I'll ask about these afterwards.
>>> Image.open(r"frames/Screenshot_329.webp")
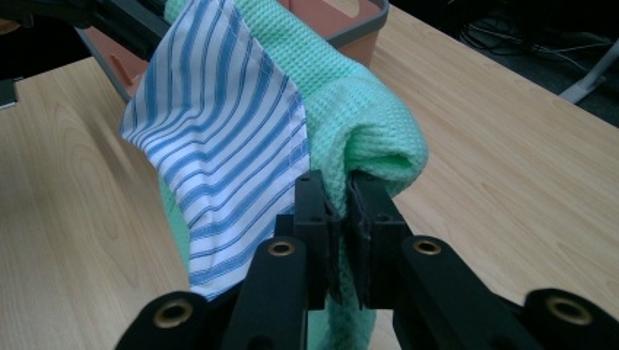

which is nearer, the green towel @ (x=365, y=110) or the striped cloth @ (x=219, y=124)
The green towel.

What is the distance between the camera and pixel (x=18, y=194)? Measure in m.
0.286 meters.

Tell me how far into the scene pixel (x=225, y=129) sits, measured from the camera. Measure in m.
0.125 meters.

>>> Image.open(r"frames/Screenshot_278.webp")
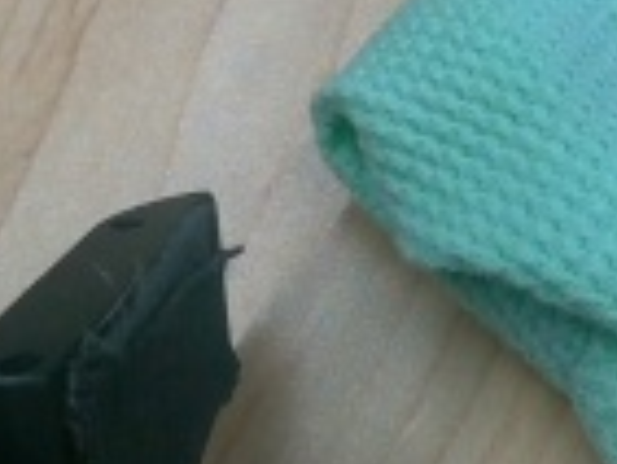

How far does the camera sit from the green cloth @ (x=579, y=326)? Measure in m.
0.084 meters.

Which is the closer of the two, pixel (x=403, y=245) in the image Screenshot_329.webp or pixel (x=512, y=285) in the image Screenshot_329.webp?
Pixel (x=403, y=245) in the image Screenshot_329.webp.

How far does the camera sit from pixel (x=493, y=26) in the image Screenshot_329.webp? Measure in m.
1.682 meters.

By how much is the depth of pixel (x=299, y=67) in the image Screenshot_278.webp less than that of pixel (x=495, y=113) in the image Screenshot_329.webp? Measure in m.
0.232 meters.

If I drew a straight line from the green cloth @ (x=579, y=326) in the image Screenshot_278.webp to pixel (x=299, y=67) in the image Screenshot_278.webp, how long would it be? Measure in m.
0.057 meters.

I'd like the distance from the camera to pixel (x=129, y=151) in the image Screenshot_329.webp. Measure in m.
0.316 meters.

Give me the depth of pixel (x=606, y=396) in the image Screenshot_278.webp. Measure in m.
0.083 meters.

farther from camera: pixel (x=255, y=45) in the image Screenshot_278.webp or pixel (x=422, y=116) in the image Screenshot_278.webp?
Pixel (x=255, y=45) in the image Screenshot_278.webp.

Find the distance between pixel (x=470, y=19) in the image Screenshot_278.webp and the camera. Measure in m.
0.093 meters.

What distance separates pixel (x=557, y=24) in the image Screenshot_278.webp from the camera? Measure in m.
0.093 meters.

